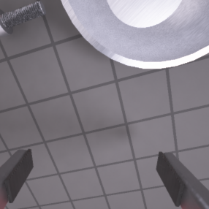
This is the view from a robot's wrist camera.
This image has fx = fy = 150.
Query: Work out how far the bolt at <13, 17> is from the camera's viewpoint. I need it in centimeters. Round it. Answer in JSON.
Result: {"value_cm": 9}
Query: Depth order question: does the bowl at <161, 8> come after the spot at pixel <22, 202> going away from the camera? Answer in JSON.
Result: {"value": false}
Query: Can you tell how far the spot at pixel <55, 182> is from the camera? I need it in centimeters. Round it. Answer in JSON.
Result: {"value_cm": 15}
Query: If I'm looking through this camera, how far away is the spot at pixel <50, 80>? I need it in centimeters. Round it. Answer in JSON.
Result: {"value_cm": 11}
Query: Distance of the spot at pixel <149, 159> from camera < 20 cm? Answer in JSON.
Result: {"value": true}
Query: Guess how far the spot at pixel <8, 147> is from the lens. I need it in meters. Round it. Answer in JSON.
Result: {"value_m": 0.13}
